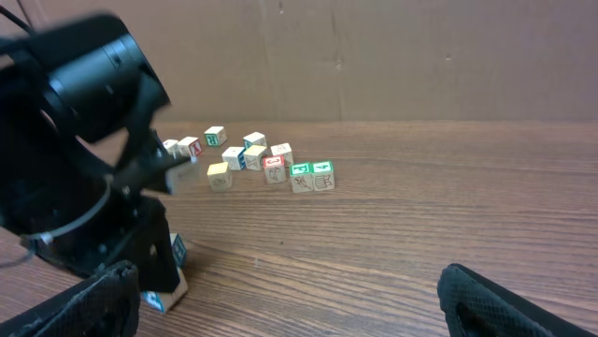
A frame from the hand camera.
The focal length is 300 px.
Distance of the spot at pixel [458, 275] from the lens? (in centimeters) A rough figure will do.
9 centimeters

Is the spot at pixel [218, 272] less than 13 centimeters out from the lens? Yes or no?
no

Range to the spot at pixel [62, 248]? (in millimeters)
205 millimeters

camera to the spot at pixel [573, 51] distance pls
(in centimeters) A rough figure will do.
46 centimeters

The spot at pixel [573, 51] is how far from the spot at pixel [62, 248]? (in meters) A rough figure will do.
0.68 meters

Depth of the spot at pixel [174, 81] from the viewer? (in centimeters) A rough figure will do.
74 centimeters

